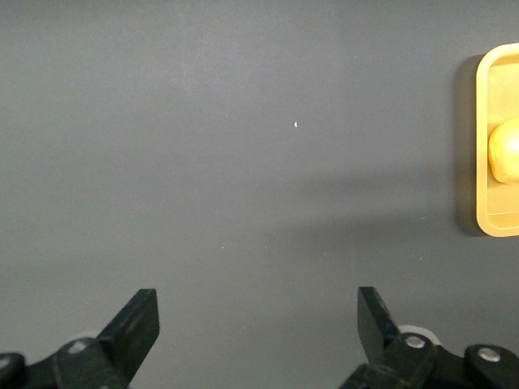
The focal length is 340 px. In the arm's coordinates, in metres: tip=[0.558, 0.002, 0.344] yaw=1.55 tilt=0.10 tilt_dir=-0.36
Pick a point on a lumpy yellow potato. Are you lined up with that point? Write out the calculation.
Lumpy yellow potato: at (516, 152)
Spot straight below the gripper: (281, 180)
Error right in the picture ≈ 0.308 m
Error up in the picture ≈ 0.039 m
Picture right, in the arm's axes = (cos(yaw), sin(yaw)) = (cos(1.55), sin(1.55)) = (0.021, 1.000)
Picture up, in the arm's axes = (-sin(yaw), cos(yaw)) = (-1.000, 0.021)
Move = error right · picture right + error up · picture up = 0.308 · (0.021, 1.000) + 0.039 · (-1.000, 0.021) = (-0.033, 0.309) m
Goal = tip + move = (0.558, 0.002) + (-0.033, 0.309) = (0.525, 0.311) m
Length of the move = √((-0.033)² + 0.309²) = 0.311 m
Lined up (within 0.02 m)? 0.311 ≥ 0.02, so no
